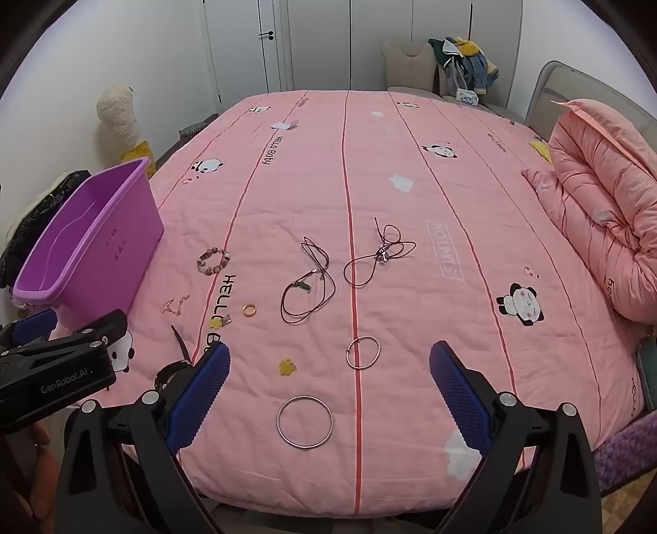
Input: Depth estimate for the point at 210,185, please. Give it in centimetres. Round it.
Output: The point at 210,185 appears at a camera distance of 59 centimeters.
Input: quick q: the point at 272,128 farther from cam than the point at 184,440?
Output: Yes.
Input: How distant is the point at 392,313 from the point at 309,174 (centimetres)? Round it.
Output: The actual distance between the point at 309,174 and the point at 392,313 is close to 42 centimeters.
